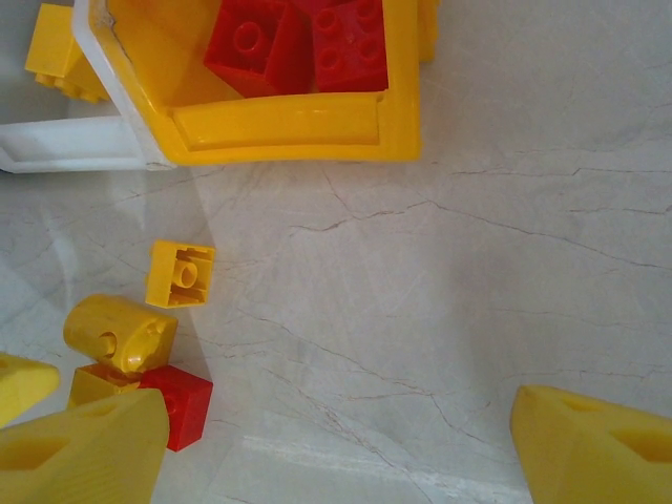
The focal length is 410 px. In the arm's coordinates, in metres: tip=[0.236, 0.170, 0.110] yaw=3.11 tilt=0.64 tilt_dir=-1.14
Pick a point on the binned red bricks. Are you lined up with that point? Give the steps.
Binned red bricks: pixel (315, 42)
Spot straight below the gripper: (406, 352)
Offset right in the image ≈ -0.025 m
Offset up in the image ≈ 0.127 m
Image right, in the arm's axes = (cos(yaw), sin(yaw)) = (cos(3.11), sin(3.11)) = (-1.000, 0.032)
Image up, in the arm's axes = (-sin(yaw), cos(yaw)) = (-0.032, -1.000)
Move = offset right * image right + offset up * image up = -0.025 * (-1.000, 0.032) + 0.127 * (-0.032, -1.000) = (0.021, -0.128) m
Goal = tip + move = (0.236, 0.170) + (0.021, -0.128) = (0.257, 0.042) m
Length of the move = sqrt(0.021^2 + (-0.128)^2) = 0.130 m
Lined up (within 0.02 m)? 0.130 >= 0.02, so no
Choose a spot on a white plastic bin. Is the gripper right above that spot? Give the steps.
White plastic bin: pixel (74, 143)
Spot straight below the gripper: (406, 352)
Offset right in the image ≈ -0.158 m
Offset up in the image ≈ 0.104 m
Image right, in the arm's axes = (cos(yaw), sin(yaw)) = (cos(3.11), sin(3.11)) = (-1.000, 0.032)
Image up, in the arm's axes = (-sin(yaw), cos(yaw)) = (-0.032, -1.000)
Move = offset right * image right + offset up * image up = -0.158 * (-1.000, 0.032) + 0.104 * (-0.032, -1.000) = (0.155, -0.109) m
Goal = tip + move = (0.236, 0.170) + (0.155, -0.109) = (0.391, 0.061) m
Length of the move = sqrt(0.155^2 + (-0.109)^2) = 0.189 m
Lined up (within 0.02 m)? 0.189 >= 0.02, so no
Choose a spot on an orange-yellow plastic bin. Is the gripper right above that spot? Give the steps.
Orange-yellow plastic bin: pixel (305, 132)
Spot straight below the gripper: (406, 352)
Offset right in the image ≈ -0.032 m
Offset up in the image ≈ 0.092 m
Image right, in the arm's axes = (cos(yaw), sin(yaw)) = (cos(3.11), sin(3.11)) = (-1.000, 0.032)
Image up, in the arm's axes = (-sin(yaw), cos(yaw)) = (-0.032, -1.000)
Move = offset right * image right + offset up * image up = -0.032 * (-1.000, 0.032) + 0.092 * (-0.032, -1.000) = (0.029, -0.093) m
Goal = tip + move = (0.236, 0.170) + (0.029, -0.093) = (0.265, 0.077) m
Length of the move = sqrt(0.029^2 + (-0.093)^2) = 0.097 m
Lined up (within 0.02 m)? 0.097 >= 0.02, so no
